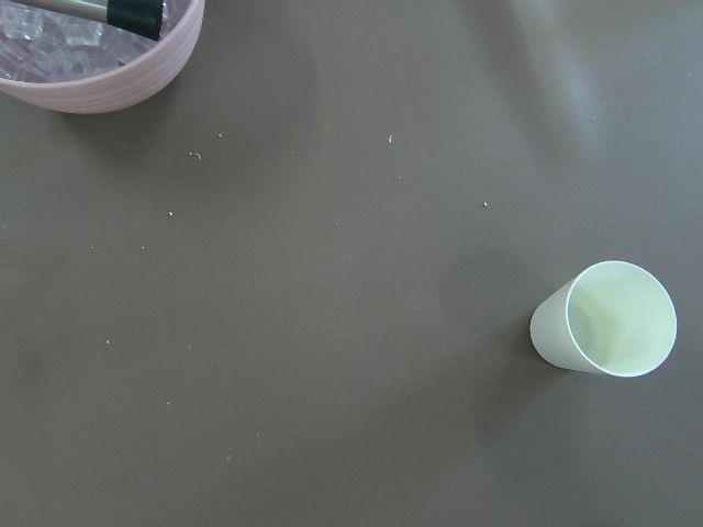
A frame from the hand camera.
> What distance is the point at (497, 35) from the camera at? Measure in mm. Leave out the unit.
483
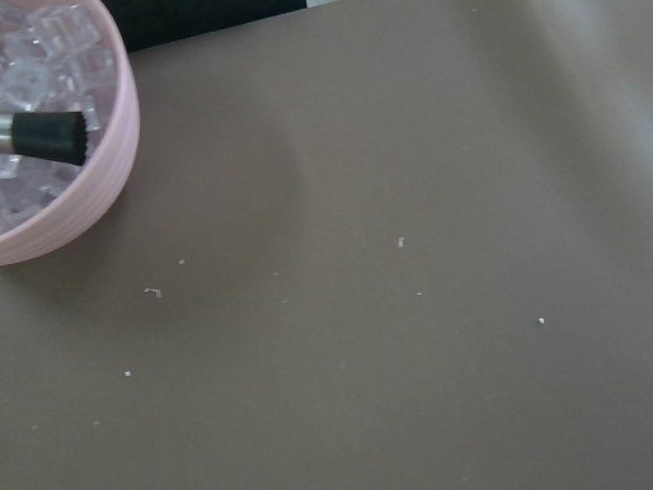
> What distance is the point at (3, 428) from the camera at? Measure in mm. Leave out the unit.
370
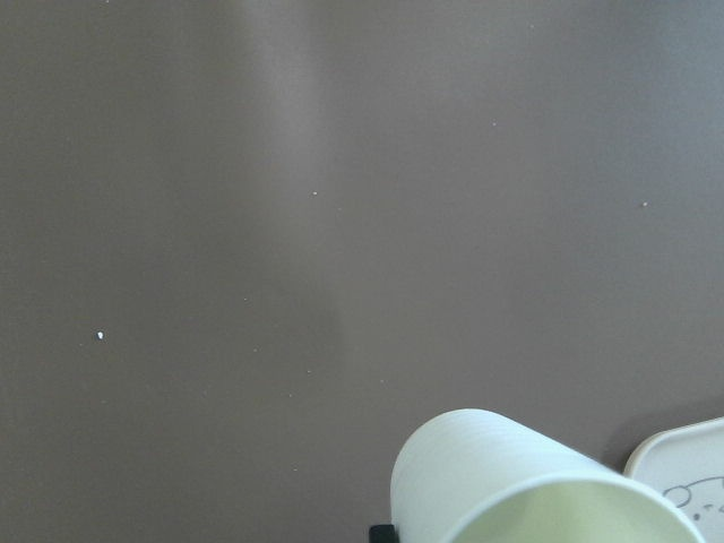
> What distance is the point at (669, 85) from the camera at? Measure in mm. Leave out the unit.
338
